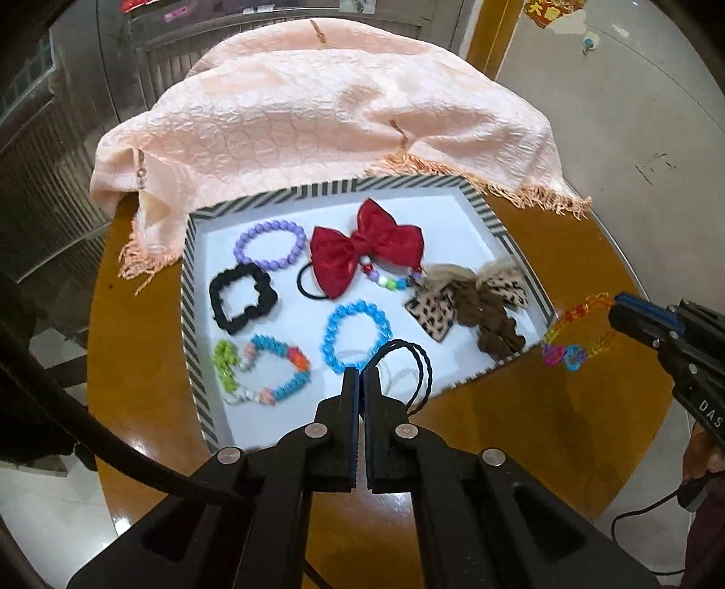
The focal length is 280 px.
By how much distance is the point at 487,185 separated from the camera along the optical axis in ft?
1.23

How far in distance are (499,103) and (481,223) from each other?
20.4 centimetres

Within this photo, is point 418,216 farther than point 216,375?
Yes

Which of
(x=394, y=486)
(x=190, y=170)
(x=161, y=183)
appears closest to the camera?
(x=394, y=486)

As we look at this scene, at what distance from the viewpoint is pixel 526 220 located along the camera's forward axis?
1.164 feet

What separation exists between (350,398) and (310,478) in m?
0.04

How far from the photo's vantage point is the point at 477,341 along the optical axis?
0.809 feet

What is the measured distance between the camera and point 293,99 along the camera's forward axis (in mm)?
242

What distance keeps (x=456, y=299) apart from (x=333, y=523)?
22.0 centimetres

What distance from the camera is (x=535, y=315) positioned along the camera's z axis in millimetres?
262

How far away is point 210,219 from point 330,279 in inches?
5.69

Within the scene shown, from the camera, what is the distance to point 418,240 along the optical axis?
0.26 m

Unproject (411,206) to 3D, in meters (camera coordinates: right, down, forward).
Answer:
(0.058, -0.117, 0.318)

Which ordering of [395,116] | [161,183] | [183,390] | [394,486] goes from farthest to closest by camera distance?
[395,116]
[161,183]
[183,390]
[394,486]

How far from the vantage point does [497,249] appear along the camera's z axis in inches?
11.63

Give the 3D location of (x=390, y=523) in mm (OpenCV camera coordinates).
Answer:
(21, 169, 166)

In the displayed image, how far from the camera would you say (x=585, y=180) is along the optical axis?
41.2 cm

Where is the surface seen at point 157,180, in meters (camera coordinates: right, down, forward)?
(-0.218, -0.131, 0.214)

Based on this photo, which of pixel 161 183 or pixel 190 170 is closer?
pixel 161 183

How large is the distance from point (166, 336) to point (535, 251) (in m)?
0.45

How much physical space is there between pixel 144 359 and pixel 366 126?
0.37 metres

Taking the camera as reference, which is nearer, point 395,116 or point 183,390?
point 183,390

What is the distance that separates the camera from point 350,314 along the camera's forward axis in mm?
239
